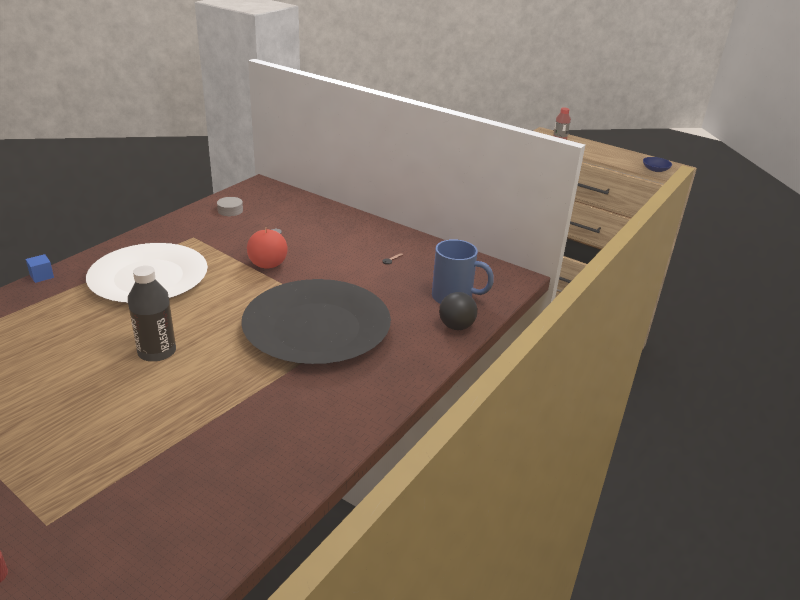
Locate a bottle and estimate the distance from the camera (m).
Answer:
(151, 316), 1.077 m

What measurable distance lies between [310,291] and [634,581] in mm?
1280

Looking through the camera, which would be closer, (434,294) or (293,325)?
(293,325)

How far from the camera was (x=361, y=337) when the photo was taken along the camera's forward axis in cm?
118.7

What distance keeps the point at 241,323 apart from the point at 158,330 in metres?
0.136

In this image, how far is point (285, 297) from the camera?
126.7cm

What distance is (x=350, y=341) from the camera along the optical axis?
1.183 meters

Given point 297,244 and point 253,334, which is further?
point 297,244

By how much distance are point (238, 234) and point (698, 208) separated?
3171 millimetres

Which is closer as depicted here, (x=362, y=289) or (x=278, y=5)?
(x=362, y=289)

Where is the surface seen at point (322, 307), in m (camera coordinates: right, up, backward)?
(-0.134, -0.013, -1.261)

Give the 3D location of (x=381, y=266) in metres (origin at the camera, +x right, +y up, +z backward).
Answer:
(-0.036, 0.064, -1.397)

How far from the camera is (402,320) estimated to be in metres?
1.248

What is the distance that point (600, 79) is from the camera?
4746 millimetres

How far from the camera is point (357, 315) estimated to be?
124.4 centimetres

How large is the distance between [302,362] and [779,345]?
2450 mm

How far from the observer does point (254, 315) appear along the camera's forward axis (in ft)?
3.969

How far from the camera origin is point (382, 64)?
14.565ft

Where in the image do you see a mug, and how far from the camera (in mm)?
(457, 270), 1251 mm
